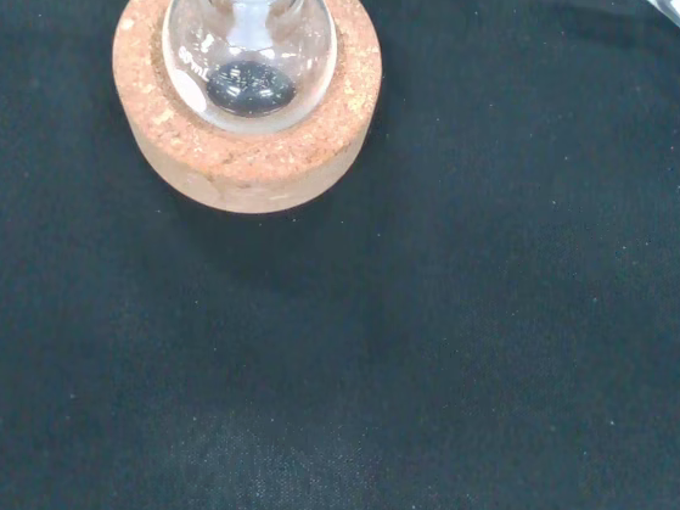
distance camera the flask 0.209m
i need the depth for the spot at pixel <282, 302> 0.226m
